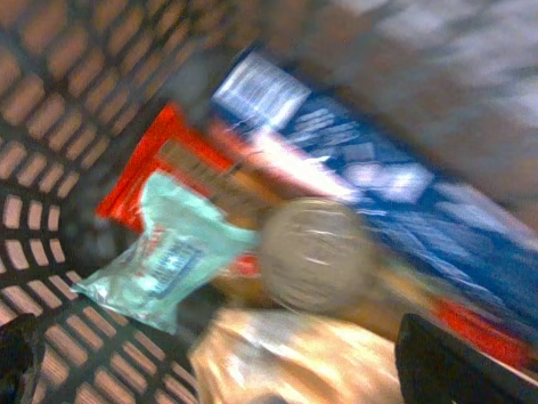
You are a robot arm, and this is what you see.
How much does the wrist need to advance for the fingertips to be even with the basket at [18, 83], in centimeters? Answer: About 12.4 centimeters.
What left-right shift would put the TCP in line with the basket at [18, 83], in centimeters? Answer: 10.6 centimeters to the left.
